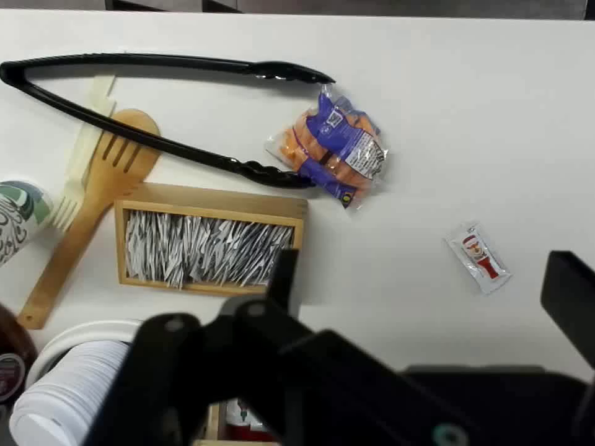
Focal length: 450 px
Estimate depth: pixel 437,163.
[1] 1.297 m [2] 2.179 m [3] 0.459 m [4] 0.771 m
3
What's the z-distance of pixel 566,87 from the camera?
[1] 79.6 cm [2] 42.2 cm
2
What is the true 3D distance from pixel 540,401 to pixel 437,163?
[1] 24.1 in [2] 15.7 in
2
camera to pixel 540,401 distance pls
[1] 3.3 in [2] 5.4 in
1
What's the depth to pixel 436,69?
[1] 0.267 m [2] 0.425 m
2
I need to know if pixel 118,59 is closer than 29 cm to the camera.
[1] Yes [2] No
2
